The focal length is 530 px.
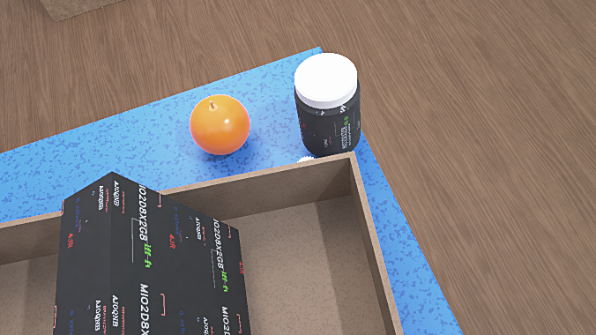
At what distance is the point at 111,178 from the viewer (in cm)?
38.9

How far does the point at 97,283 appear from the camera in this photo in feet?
1.16

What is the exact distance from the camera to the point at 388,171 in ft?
4.38

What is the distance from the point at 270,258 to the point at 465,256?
80.0cm

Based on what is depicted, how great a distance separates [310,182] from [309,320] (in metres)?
0.13

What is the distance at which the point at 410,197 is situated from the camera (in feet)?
4.23

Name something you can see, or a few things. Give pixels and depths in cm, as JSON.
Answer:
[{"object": "jar", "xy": [328, 104], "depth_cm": 49.0}]

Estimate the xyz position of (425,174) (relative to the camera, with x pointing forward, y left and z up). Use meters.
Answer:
(1.318, -0.314, -0.019)

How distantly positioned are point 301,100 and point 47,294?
1.049 feet

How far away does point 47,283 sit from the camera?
20.79 inches

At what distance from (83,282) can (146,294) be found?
0.144 ft

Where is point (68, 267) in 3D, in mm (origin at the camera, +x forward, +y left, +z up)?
(376, 166, -72)

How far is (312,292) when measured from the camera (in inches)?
19.44

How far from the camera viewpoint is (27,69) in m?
1.67

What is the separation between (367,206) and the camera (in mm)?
454
